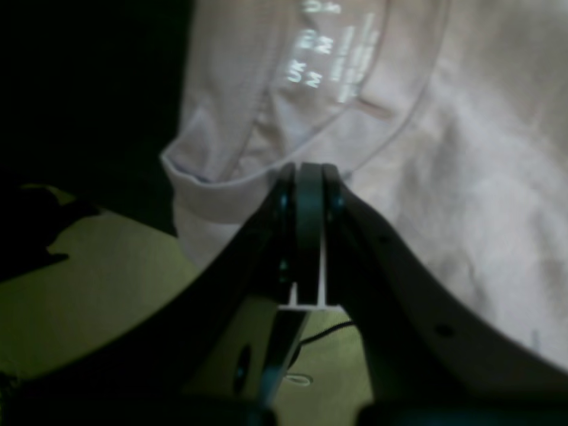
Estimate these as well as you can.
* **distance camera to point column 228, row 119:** 14.2 cm.
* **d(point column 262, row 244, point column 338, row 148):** 8.0 cm.
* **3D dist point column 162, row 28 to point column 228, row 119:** 6.1 cm.
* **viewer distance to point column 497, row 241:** 13.6 cm.
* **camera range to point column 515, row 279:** 14.0 cm.
